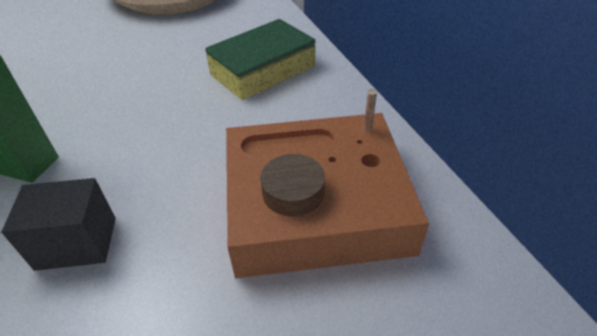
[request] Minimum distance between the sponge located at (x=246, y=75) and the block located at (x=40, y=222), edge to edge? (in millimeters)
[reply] 171
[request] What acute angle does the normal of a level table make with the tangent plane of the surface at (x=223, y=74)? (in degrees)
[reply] 1
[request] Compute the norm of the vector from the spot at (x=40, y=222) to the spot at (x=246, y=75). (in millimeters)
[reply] 226
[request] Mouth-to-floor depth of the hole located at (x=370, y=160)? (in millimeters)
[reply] 10
